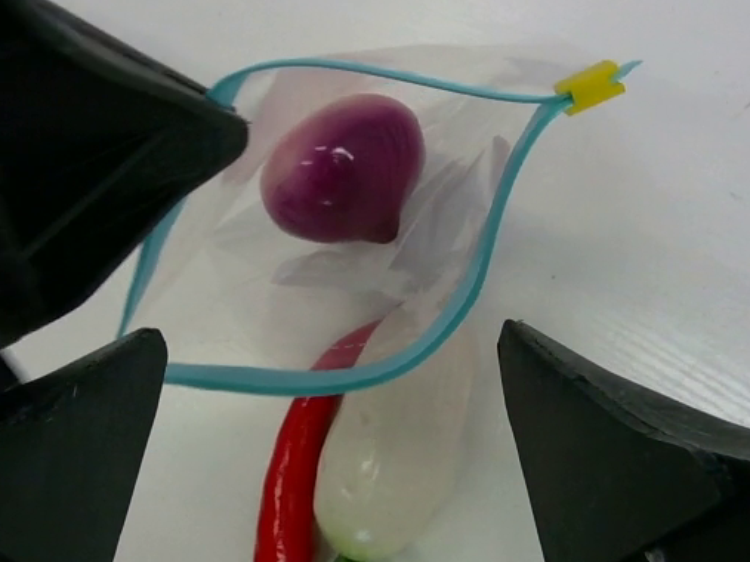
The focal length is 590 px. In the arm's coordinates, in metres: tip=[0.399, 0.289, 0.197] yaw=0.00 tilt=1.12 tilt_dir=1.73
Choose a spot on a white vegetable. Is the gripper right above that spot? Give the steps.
White vegetable: at (388, 463)
Going straight down, the gripper lands at: (428, 363)
Error right in the picture ≈ -0.019 m
Error up in the picture ≈ -0.044 m
Picture right, in the arm's axes = (cos(yaw), sin(yaw)) = (cos(0.00), sin(0.00)) = (1.000, 0.000)
Picture up, in the arm's axes = (-sin(yaw), cos(yaw)) = (0.000, 1.000)
Move = error right · picture right + error up · picture up = -0.019 · (1.000, 0.000) + (-0.044) · (0.000, 1.000) = (-0.019, -0.044) m
New position = tip + move = (0.399, 0.289) + (-0.019, -0.044) = (0.380, 0.245) m
Length of the move = √((-0.019)² + (-0.044)²) = 0.048 m
Lined up (within 0.02 m)? 0.048 ≥ 0.02, so no
